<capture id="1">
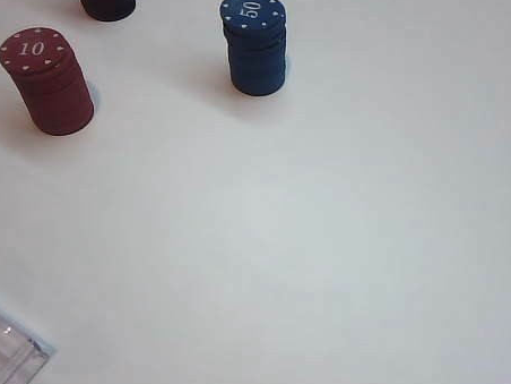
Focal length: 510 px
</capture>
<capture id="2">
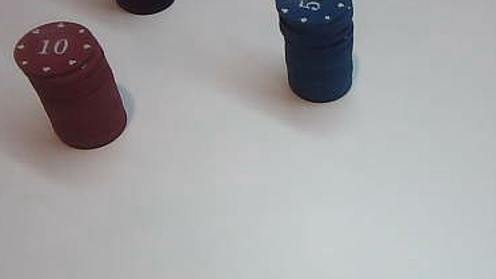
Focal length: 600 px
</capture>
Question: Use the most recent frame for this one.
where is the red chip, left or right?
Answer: left

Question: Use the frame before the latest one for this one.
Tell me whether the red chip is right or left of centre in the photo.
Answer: left

